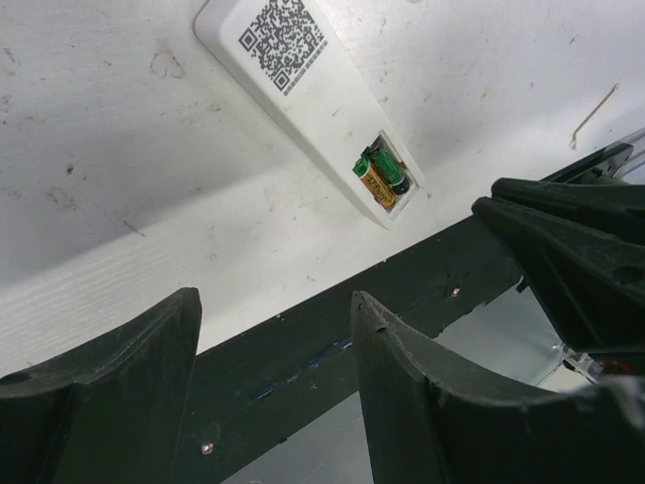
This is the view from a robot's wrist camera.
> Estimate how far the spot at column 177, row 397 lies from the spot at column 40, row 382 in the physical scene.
The estimated distance from the spot at column 177, row 397 to the spot at column 40, row 382 is 56 mm.
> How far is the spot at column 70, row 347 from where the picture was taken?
The photo places the spot at column 70, row 347 at a depth of 175 mm.
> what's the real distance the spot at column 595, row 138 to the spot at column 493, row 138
From the spot at column 595, row 138 to the spot at column 493, row 138 it is 188 mm.
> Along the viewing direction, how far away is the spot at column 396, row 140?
By my estimate, the spot at column 396, row 140 is 214 mm from the camera.
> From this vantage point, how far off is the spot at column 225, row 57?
The distance from the camera to the spot at column 225, row 57 is 145 mm.
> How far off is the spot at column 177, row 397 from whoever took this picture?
In this image, the depth of the spot at column 177, row 397 is roughly 119 mm.
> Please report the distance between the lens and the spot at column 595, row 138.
The depth of the spot at column 595, row 138 is 434 mm.
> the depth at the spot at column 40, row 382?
Looking through the camera, the spot at column 40, row 382 is about 67 mm away.
